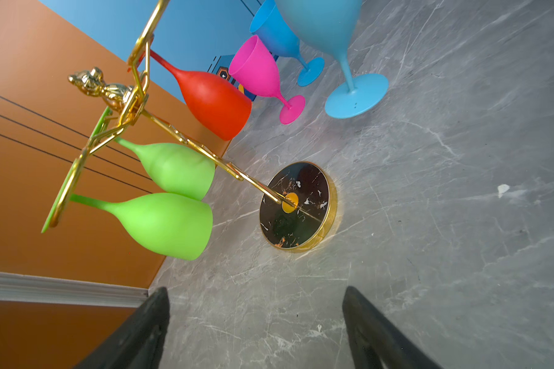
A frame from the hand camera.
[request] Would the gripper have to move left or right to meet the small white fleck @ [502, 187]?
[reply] right
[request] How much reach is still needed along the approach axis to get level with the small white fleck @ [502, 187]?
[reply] approximately 0.117 m
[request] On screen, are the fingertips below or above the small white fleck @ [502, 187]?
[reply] below
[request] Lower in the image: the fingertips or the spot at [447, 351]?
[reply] the spot at [447, 351]
